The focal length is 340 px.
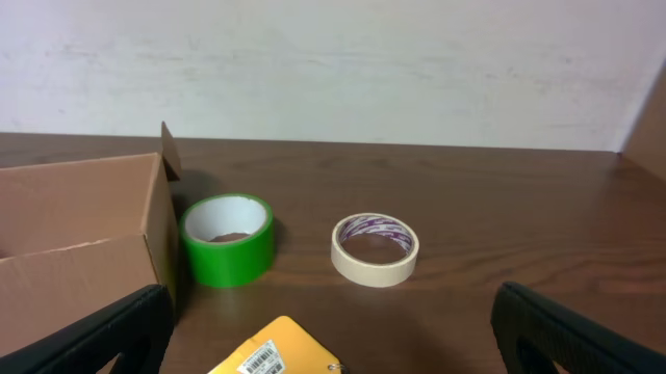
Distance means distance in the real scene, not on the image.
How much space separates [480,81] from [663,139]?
31.2 cm

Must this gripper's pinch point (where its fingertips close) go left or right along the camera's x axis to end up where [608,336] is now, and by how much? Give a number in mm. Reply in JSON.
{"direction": "right", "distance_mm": 52}

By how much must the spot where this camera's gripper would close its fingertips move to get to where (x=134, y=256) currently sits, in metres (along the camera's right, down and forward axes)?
(-0.135, 0.014, 0.138)

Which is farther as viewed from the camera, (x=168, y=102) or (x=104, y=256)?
(x=168, y=102)

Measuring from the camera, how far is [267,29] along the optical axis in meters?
0.529

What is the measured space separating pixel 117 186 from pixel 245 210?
0.127m

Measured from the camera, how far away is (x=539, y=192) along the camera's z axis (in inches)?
19.33

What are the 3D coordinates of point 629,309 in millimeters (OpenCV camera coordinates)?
(277, 115, 310)

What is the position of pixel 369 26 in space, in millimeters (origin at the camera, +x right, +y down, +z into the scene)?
(63, -250, 527)

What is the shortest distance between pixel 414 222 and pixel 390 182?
0.100 metres

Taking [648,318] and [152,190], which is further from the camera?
[648,318]

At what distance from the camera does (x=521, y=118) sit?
60.5cm

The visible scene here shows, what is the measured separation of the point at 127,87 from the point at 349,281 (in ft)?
1.670

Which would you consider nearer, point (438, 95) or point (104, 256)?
point (104, 256)

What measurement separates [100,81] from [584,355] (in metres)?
0.697

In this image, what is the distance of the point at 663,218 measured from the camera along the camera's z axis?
445mm

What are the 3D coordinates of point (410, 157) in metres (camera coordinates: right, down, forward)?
(0.139, -0.049, 0.582)

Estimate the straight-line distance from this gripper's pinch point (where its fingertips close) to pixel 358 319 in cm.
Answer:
21.4

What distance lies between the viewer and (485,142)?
0.628 meters

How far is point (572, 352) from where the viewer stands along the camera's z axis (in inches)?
2.52

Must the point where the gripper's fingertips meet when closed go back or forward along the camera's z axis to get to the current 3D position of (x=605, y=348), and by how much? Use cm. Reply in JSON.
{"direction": "back", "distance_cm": 3.5}

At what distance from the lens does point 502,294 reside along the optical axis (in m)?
0.091

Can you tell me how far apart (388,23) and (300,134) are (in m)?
0.236

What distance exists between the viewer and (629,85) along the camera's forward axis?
574mm

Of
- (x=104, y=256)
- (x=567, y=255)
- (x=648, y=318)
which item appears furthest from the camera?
(x=567, y=255)

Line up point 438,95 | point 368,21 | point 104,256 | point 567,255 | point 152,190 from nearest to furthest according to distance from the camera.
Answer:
point 104,256, point 152,190, point 567,255, point 368,21, point 438,95

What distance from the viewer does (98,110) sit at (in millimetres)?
591
